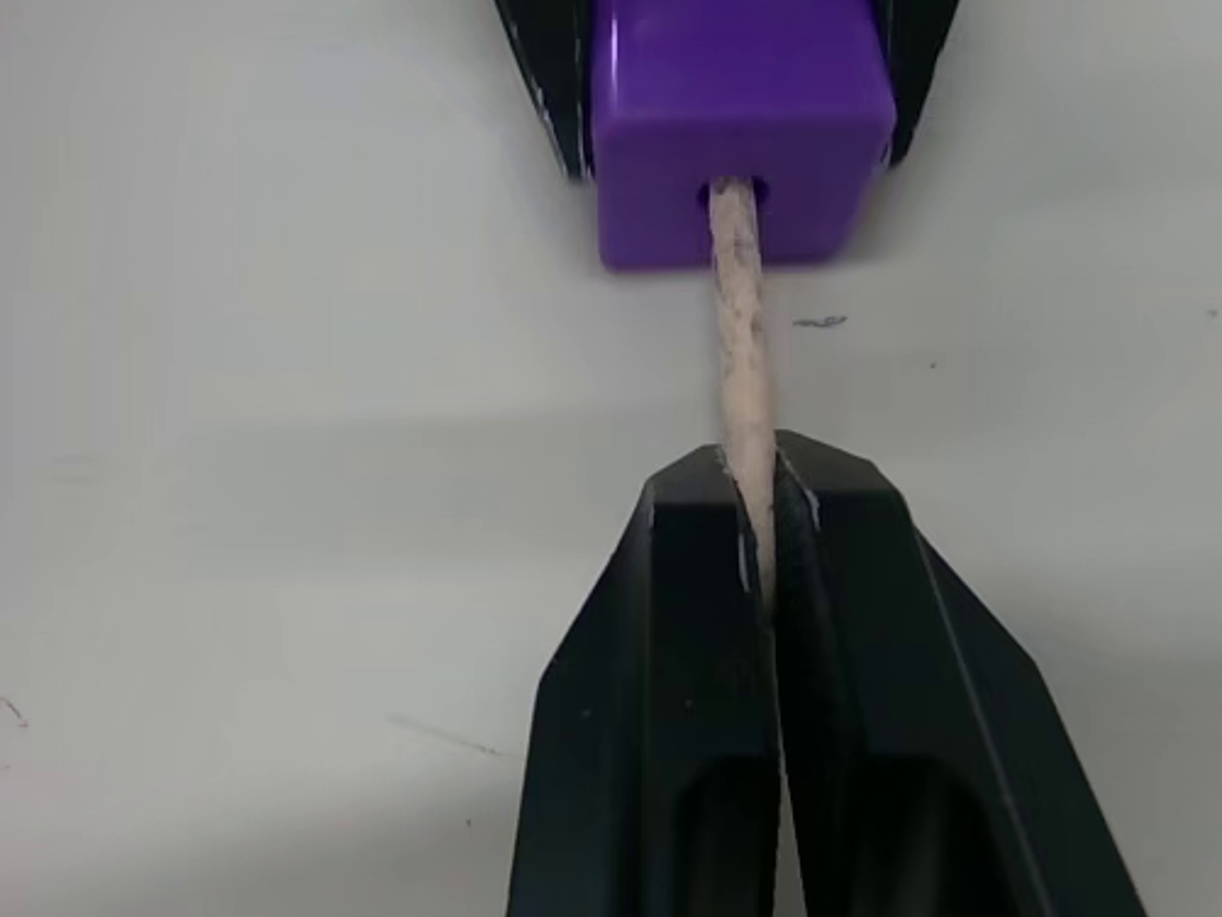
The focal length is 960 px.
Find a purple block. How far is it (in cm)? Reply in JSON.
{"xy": [735, 37], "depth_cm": 9.1}
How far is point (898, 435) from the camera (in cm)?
10.0
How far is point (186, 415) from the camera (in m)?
0.10
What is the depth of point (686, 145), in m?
0.09
